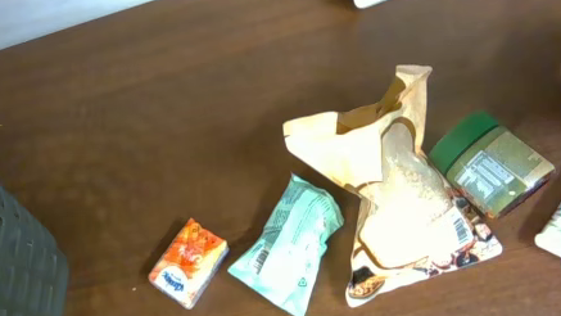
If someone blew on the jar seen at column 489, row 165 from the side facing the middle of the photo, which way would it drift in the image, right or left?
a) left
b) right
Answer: b) right
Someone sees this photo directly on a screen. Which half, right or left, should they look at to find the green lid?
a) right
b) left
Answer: a) right
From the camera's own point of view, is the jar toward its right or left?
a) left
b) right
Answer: b) right
